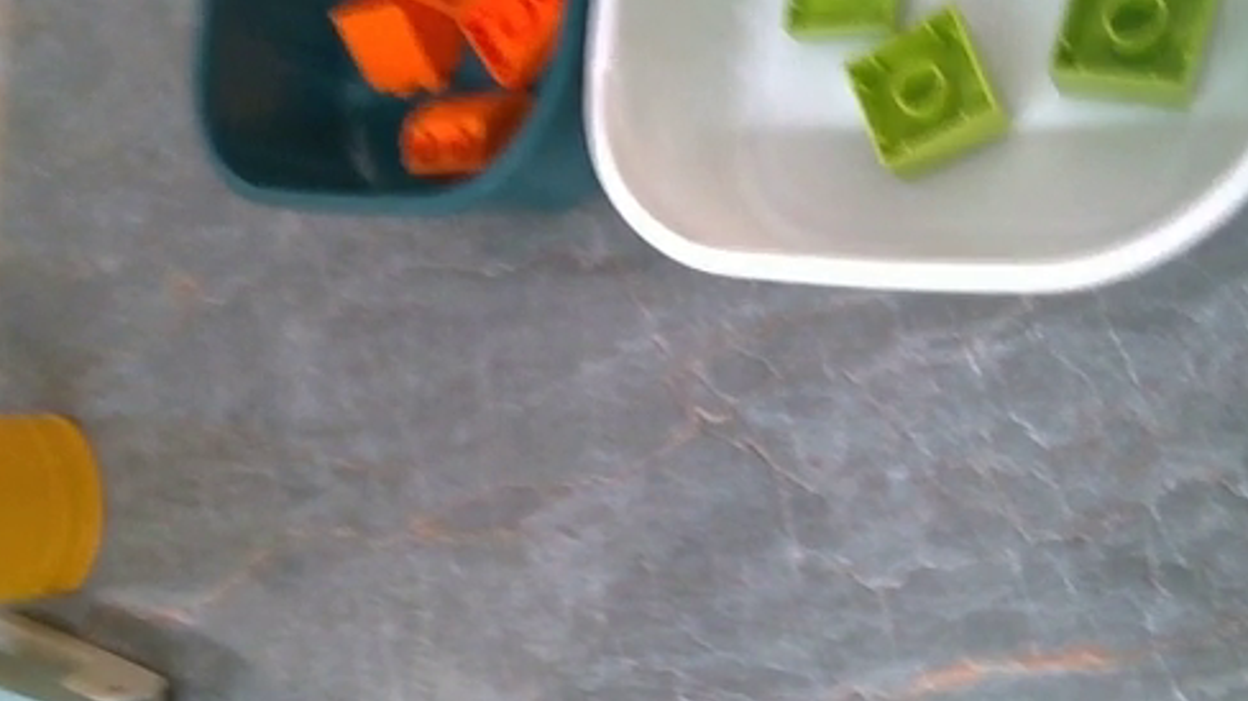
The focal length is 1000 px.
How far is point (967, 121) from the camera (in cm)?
24.9
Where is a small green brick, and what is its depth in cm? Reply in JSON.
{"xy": [924, 90], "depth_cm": 25.9}
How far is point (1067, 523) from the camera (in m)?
0.260
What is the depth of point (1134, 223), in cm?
24.9
